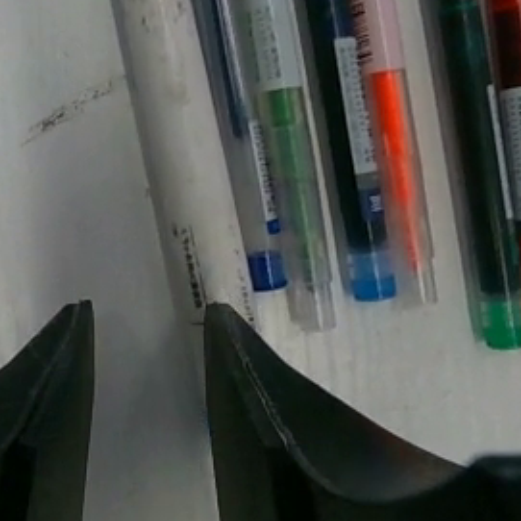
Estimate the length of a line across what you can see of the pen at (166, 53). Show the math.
Real size ≈ 1.5 cm
Opposite edges: (129, 61), (198, 47)
Apparent size = √((198 - 129)² + (61 - 47)²) = 70 px
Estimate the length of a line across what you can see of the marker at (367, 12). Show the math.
Real size ≈ 1.0 cm
Opposite edges: (351, 15), (397, 8)
Apparent size = √((397 - 351)² + (15 - 8)²) = 47 px
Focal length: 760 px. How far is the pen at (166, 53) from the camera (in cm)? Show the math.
Depth = focal length · real size / apparent size = 760 · 1.5 / 70 = 16.3 cm
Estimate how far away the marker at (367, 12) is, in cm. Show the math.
Depth = focal length · real size / apparent size = 760 · 1.0 / 47 = 16.2 cm
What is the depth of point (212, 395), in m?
0.13
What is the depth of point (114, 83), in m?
0.17
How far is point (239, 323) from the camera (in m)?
0.13
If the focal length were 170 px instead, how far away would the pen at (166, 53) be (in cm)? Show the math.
Depth = focal length · real size / apparent size = 170 · 1.5 / 70 = 3.6 cm
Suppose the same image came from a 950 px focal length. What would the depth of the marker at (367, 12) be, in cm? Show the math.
Depth = focal length · real size / apparent size = 950 · 1.0 / 47 = 20.2 cm
